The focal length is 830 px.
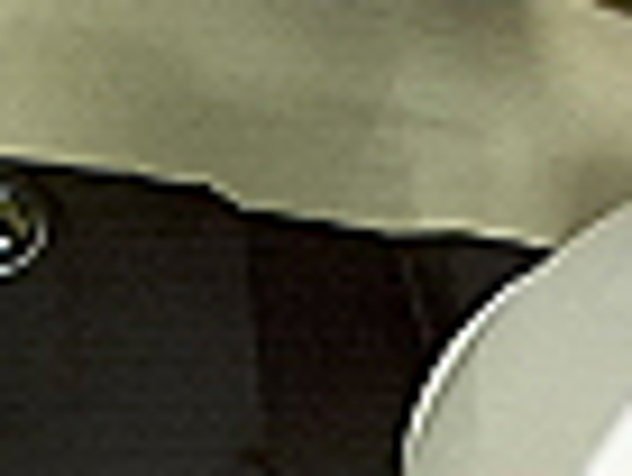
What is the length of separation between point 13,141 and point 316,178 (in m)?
0.356

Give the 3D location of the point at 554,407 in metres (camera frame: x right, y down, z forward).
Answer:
(0.038, 0.028, 0.137)

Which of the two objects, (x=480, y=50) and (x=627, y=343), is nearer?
(x=627, y=343)

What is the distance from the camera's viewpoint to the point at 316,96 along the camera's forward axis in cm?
103.3

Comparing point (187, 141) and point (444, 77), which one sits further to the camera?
point (444, 77)

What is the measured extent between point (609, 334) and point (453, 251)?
0.545m

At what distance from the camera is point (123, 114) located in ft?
2.875

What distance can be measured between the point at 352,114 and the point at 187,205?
54.2 cm

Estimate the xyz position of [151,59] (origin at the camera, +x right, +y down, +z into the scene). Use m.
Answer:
(-0.183, -0.197, 0.914)

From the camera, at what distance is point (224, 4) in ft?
3.253

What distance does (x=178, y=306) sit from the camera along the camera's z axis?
51.7 centimetres

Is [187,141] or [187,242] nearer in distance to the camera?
[187,242]

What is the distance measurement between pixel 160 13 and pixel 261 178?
21.7 centimetres

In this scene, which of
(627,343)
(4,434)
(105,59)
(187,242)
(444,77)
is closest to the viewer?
(627,343)

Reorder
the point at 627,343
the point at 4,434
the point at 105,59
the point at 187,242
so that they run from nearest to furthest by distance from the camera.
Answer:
1. the point at 627,343
2. the point at 4,434
3. the point at 187,242
4. the point at 105,59

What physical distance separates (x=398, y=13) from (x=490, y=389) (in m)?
1.053

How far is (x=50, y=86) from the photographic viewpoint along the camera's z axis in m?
0.838

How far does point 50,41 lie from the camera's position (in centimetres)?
85.3

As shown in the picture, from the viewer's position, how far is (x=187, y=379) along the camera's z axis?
19.60 inches

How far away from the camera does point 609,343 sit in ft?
0.454

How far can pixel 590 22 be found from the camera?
55.18 inches

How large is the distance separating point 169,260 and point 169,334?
0.163ft

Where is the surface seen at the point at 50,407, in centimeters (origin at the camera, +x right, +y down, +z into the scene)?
(-14.8, 9.5, 45.0)
